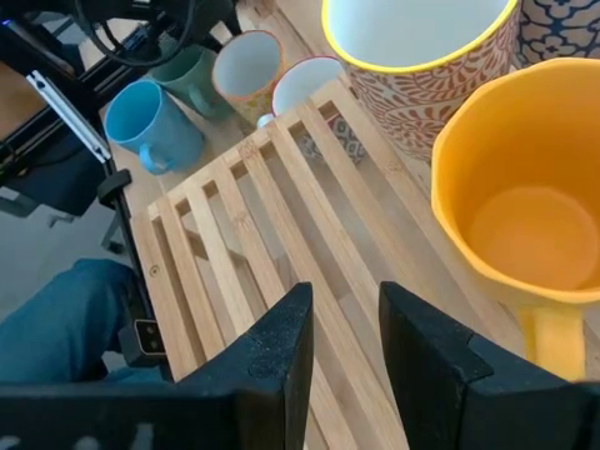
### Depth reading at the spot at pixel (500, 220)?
21.6 cm or so.

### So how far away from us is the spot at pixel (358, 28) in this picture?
18.3 cm from the camera.

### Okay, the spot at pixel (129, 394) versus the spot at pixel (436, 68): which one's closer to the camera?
The spot at pixel (129, 394), by the look of it.

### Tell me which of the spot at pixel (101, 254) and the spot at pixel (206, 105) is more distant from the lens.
The spot at pixel (101, 254) lies farther out.

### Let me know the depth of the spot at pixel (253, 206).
Depth: 30.4 cm.

